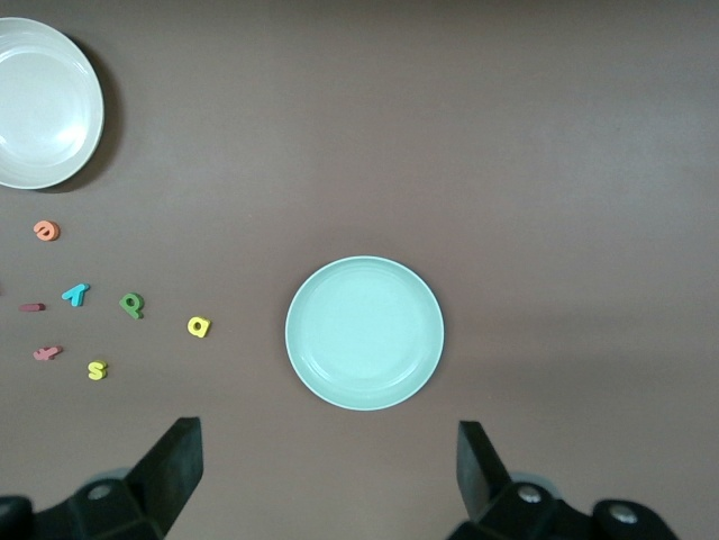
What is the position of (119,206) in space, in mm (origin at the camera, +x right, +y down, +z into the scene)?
(-314, -84, 558)

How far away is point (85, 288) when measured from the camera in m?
0.568

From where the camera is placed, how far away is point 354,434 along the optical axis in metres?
0.587

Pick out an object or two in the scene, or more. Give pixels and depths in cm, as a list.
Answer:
- green plate (365,333): 56.5 cm

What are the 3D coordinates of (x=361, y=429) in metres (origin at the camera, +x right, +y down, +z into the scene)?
(-0.002, 0.212, 0.586)

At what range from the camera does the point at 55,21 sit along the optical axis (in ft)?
1.751

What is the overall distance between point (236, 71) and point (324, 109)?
11.8cm

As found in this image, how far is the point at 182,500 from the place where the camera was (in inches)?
5.29

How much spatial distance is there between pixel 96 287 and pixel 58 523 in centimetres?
55.1

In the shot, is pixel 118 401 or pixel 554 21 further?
pixel 118 401

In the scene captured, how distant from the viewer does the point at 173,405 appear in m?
0.589

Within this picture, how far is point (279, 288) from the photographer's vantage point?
566mm

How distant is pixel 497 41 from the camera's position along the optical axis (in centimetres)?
52.4

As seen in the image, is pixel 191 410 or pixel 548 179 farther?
pixel 191 410

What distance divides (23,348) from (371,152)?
0.536m

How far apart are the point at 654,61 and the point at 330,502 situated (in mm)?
703

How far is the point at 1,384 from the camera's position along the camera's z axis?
59.0 centimetres
